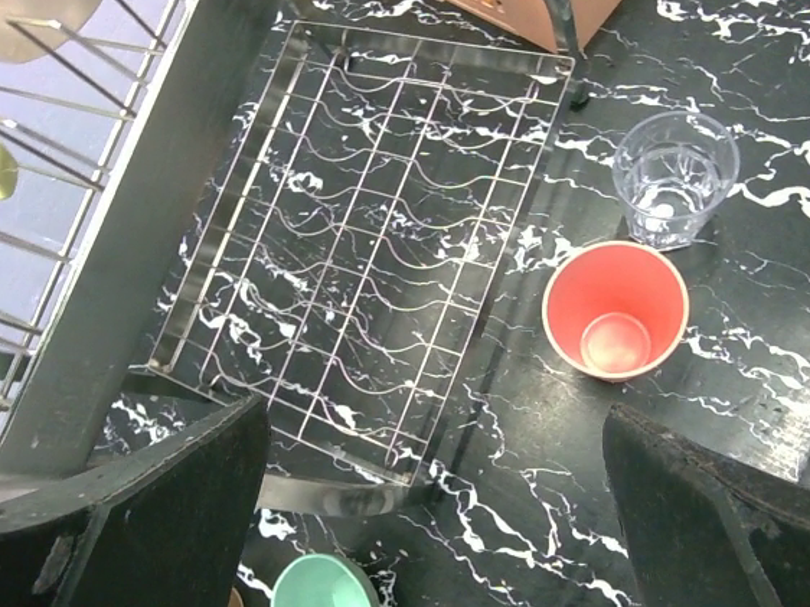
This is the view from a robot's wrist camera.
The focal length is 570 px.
If a robot asked for the item further right, in the camera's view, chose wrongly, which did it take, the teal-green cup located at (323,601) or the salmon-red cup located at (617,300)? Answer: The teal-green cup.
Slicing the image top to bottom at a point between the salmon-red cup located at (617,300) and the teal-green cup located at (323,601), would the salmon-red cup located at (617,300) be in the left or right half? Answer: Right.
